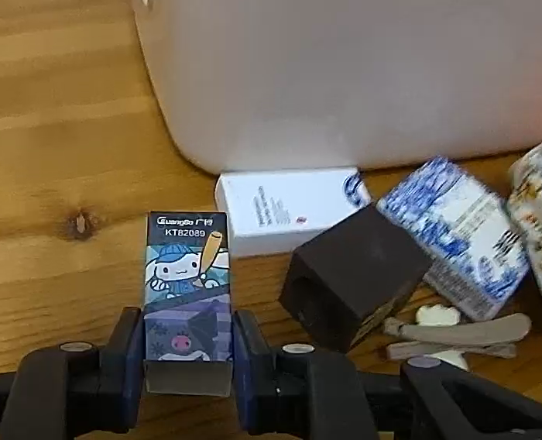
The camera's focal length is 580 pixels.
Input: From where this photo was taken, how far away is the blue-patterned pack @ column 460, row 232 (cm)?
Output: 21.5
Input: From where this photo was taken, how far away is the white box @ column 289, row 209 (cm)?
Output: 22.0
Input: From where this photo was taken, how far away is the dark brown box @ column 351, row 287 (cm)?
Output: 18.0
Input: From where this photo was taken, how far away is the hair clip @ column 460, row 337 (cm)?
Output: 20.0
Input: From where this photo was taken, how far away is the small cartoon-print box @ column 189, row 290 (cm)?
Output: 14.5
Input: From where this photo was taken, how far away is the large beige tub @ column 382, row 27 (cm)?
Output: 18.4
